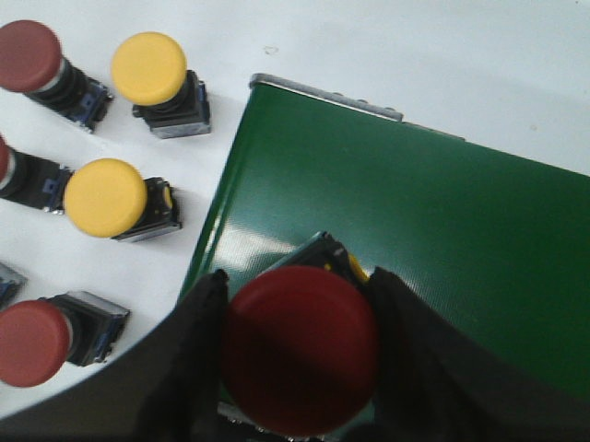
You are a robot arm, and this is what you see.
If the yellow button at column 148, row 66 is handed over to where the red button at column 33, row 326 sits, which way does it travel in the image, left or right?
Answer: left
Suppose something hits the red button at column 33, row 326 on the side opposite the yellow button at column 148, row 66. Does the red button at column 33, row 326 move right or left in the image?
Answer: right
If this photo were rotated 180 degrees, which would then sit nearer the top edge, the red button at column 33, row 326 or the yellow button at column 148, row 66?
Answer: the red button
